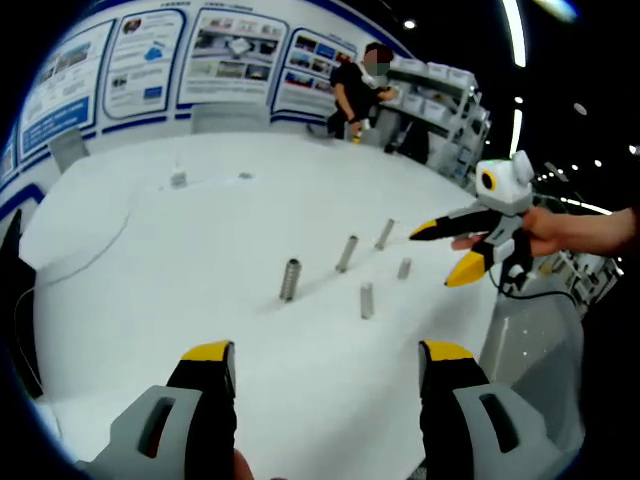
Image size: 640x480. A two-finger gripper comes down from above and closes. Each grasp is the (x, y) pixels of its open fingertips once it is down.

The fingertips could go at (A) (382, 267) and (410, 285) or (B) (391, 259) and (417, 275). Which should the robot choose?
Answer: B

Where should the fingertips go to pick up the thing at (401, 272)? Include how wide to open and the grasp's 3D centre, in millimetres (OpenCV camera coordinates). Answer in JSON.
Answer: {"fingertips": [[394, 263], [413, 274]], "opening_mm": 39, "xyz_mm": [137, 41, 343]}

